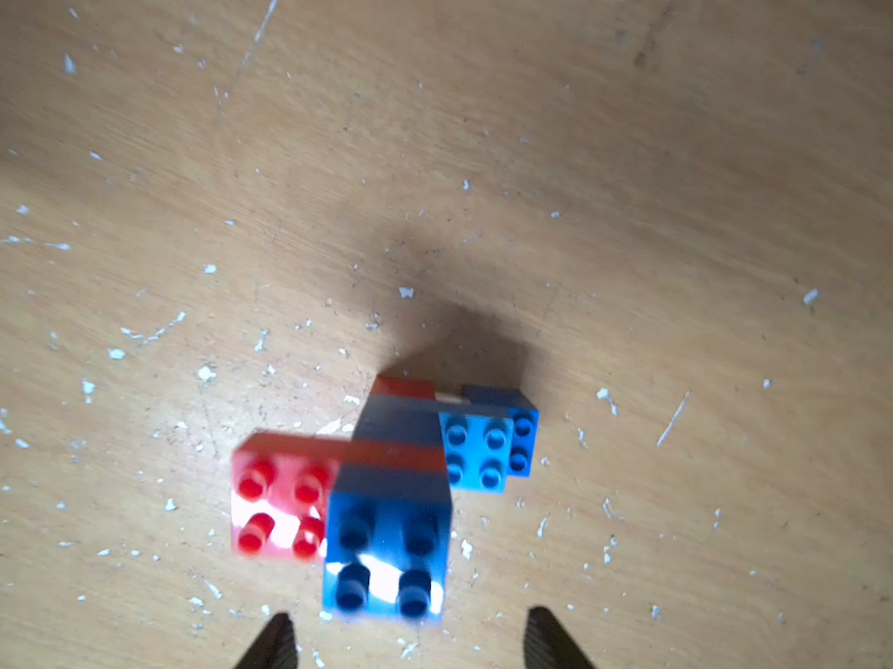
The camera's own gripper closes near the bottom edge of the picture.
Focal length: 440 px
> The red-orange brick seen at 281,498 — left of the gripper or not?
yes
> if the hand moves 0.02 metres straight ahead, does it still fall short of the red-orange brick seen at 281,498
yes
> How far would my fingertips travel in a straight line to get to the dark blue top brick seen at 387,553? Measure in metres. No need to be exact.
0.02 metres
